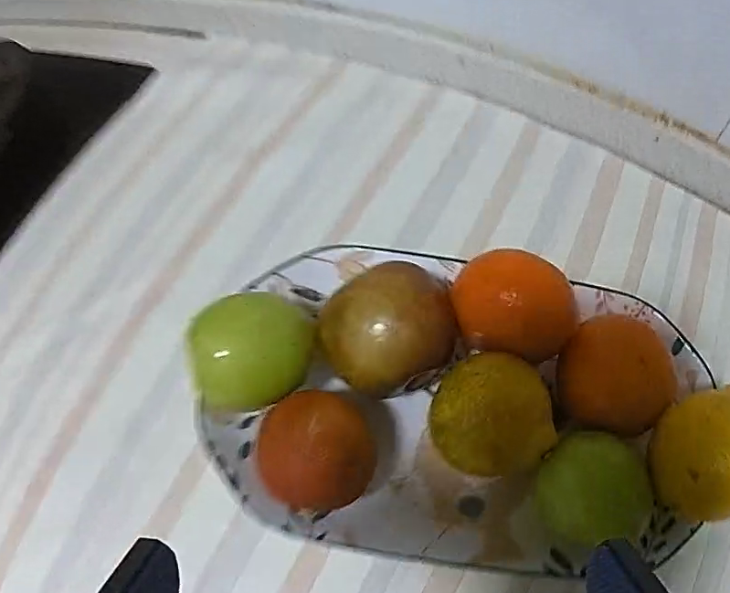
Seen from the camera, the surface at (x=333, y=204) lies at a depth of 36.3 centimeters.
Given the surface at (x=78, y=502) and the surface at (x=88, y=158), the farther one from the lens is the surface at (x=88, y=158).
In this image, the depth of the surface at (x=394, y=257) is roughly 31.2 centimeters.
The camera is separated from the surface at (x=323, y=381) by 27.0 centimeters.
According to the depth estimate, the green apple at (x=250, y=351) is 24.1 centimeters from the camera.
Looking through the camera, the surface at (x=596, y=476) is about 21.9 centimeters away.
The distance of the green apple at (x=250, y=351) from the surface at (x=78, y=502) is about 14.6 centimeters.
